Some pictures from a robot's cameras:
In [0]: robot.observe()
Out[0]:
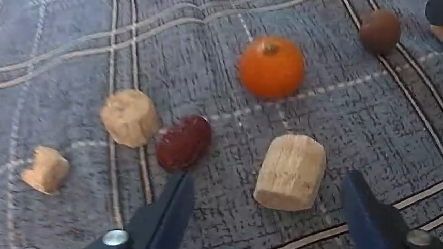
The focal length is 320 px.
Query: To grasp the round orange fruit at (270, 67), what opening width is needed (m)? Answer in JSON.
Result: {"result_m": 0.033}
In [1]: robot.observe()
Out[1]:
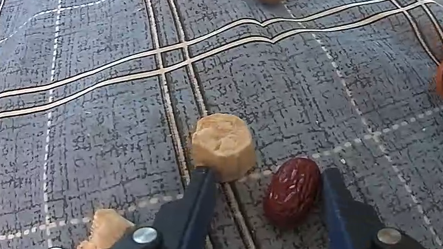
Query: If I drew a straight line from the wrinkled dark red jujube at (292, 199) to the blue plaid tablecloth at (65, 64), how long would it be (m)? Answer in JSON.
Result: {"result_m": 0.150}
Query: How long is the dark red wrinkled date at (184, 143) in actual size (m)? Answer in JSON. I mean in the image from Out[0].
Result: {"result_m": 0.028}
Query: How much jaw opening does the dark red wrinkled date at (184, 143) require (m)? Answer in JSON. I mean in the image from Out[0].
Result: {"result_m": 0.020}
